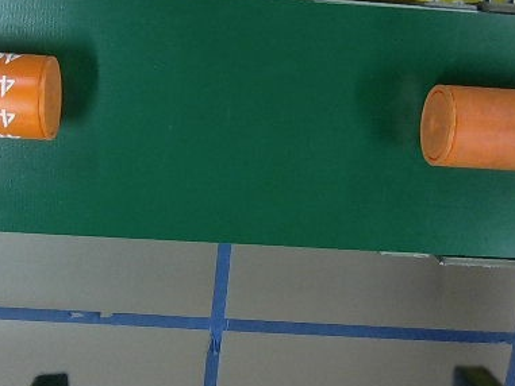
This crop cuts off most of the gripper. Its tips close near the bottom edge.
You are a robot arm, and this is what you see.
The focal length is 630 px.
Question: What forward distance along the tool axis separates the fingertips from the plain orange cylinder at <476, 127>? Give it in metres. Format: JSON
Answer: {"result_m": 0.187}

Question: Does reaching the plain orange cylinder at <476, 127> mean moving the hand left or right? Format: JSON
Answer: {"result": "right"}

